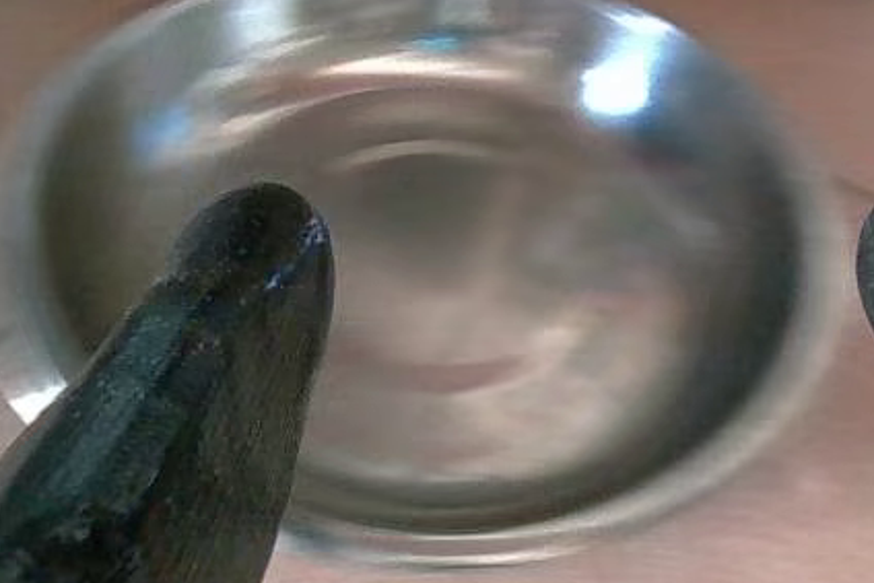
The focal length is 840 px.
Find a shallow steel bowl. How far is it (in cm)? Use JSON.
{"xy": [588, 307], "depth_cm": 19.2}
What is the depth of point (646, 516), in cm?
14.9
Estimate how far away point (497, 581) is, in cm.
14.8
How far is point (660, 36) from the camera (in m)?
0.215
